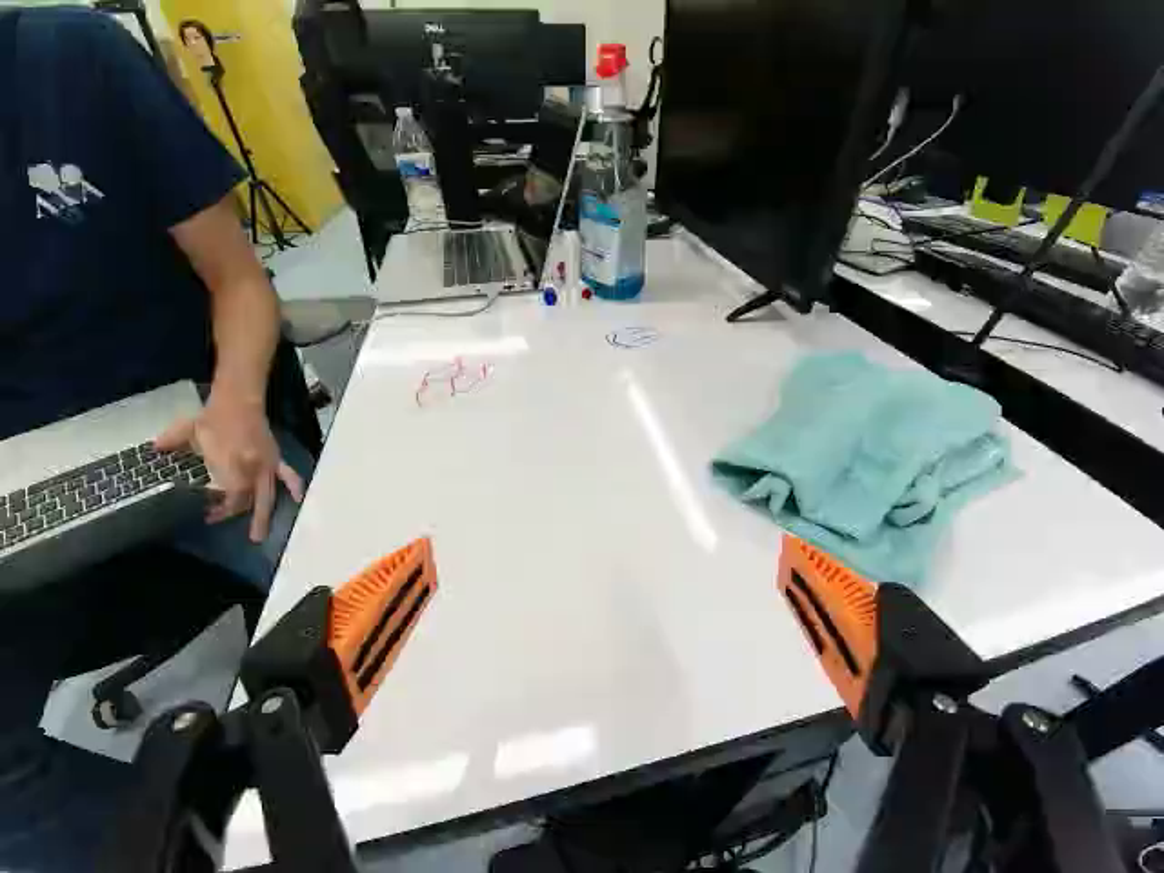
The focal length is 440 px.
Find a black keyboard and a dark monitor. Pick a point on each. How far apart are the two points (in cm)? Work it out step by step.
Black keyboard: pixel (475, 255), depth: about 71.1 cm
Dark monitor: pixel (777, 86), depth: about 45.7 cm
Offset in the image plane: about 39.9 cm
Depth offset = 71.1 - 45.7 = 25.4 cm
Total distance = sqrt(offset in the image plane^2 + depth offset^2) = sqrt(39.9^2 + 25.4^2) = 47.3 cm
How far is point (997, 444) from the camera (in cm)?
35.6
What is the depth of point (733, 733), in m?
0.200
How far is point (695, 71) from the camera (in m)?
0.625
